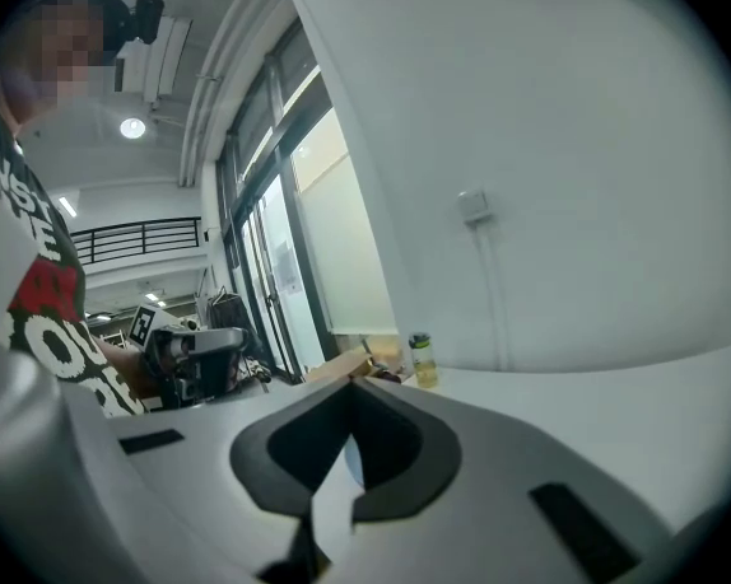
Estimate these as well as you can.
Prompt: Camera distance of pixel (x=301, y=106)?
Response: Looks like 41.2 in.

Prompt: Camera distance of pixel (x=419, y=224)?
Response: Looks like 23.9 in.

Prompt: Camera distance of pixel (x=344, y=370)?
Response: Looks like 29.1 in.

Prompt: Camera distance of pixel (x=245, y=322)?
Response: Looks like 98.0 in.

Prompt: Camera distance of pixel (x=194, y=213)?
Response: Looks like 132.1 in.

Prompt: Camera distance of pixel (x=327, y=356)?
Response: Looks like 63.1 in.

